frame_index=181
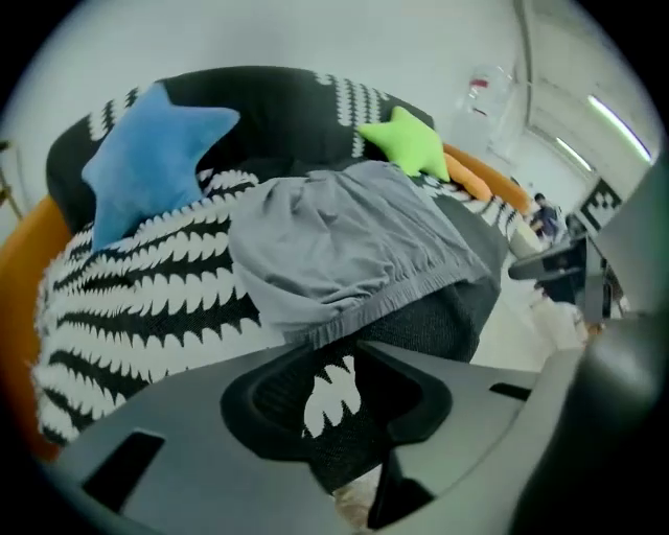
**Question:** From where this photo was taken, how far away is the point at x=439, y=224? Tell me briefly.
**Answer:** Somewhere near 23.2 cm.

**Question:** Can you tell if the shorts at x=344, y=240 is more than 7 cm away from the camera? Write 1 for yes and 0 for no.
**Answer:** 1

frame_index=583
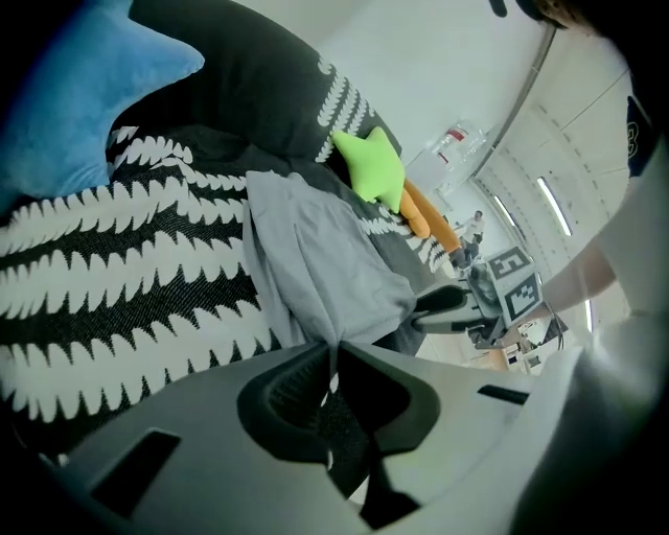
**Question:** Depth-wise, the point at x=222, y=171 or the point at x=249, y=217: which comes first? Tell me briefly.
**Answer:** The point at x=249, y=217, by the look of it.

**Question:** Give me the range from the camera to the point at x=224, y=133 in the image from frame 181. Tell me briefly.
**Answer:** Approximately 21.7 cm.

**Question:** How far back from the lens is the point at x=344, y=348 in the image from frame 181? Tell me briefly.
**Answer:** I'd estimate 13.0 cm.

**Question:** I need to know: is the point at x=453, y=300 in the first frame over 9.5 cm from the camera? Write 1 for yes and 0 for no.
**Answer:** 1

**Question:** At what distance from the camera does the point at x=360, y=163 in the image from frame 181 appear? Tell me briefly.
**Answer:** 41.7 cm.

